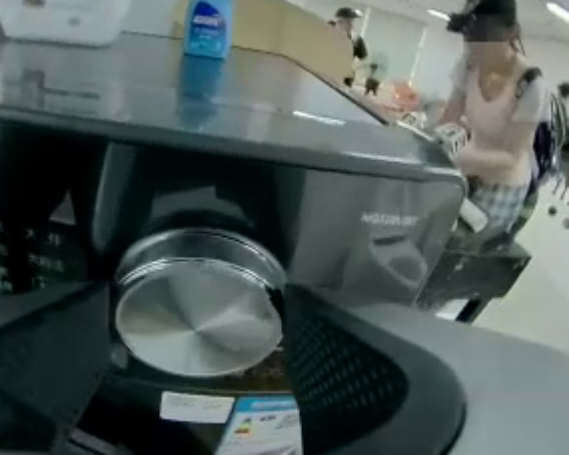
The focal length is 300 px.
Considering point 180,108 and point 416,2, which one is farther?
point 416,2

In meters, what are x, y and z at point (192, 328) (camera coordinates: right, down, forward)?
(-0.029, 0.035, 0.099)

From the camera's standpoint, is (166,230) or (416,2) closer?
(166,230)

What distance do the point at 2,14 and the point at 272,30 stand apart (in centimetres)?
73.8

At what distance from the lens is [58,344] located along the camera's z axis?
61 millimetres

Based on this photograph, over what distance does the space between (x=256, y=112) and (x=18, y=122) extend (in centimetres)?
9.1

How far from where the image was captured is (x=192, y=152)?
88mm

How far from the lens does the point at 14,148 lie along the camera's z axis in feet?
0.239

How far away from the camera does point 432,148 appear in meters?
0.145

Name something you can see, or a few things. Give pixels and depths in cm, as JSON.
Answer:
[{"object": "blue bottle", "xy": [208, 6], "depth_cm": 24.5}, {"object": "round silver dial", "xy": [194, 322], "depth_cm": 9.8}]

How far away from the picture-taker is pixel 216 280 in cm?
9.3

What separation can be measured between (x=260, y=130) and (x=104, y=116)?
0.175 ft

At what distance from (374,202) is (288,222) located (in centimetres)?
3.2

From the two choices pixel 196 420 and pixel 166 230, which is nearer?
pixel 166 230

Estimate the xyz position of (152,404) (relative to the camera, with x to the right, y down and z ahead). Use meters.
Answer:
(-0.068, 0.105, 0.159)

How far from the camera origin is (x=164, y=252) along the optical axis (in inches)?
3.58

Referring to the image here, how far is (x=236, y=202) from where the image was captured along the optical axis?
3.90 inches

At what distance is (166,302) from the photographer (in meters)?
0.093
